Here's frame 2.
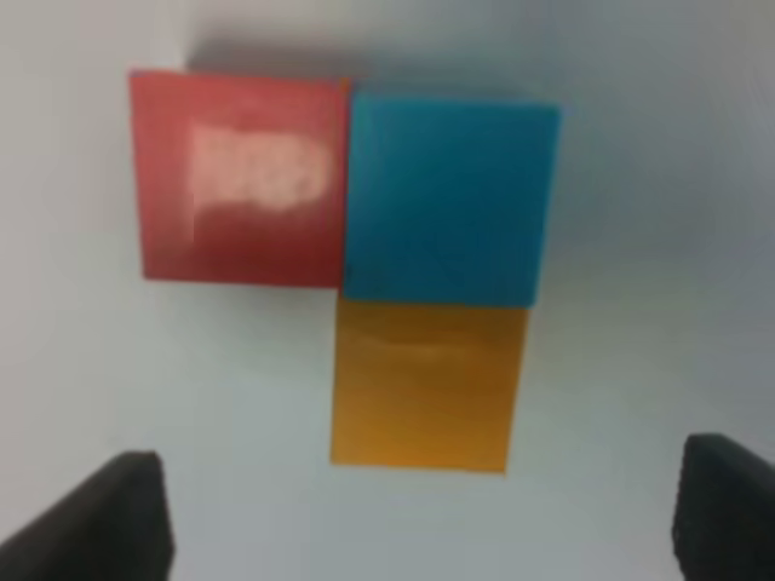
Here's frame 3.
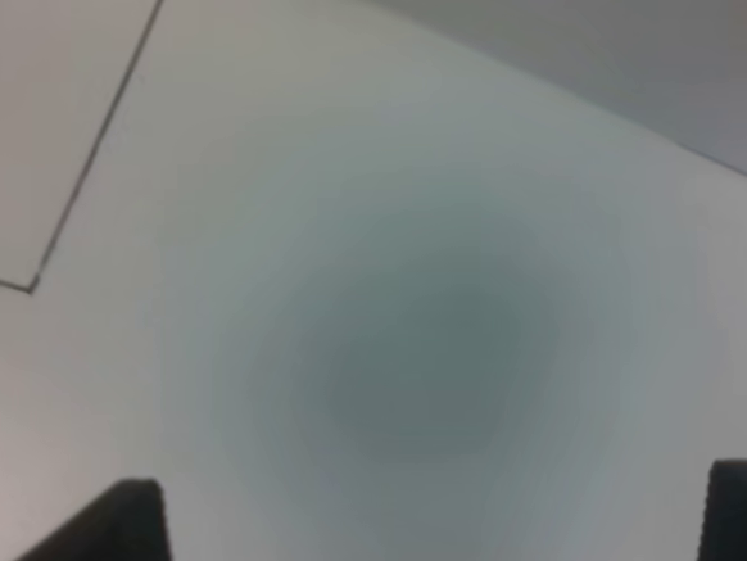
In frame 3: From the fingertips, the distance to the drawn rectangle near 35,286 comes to 33cm.
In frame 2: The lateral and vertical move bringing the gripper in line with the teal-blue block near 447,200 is 1cm to the right and 4cm up.
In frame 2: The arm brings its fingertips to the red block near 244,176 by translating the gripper 3cm to the left, 4cm up and 4cm forward.
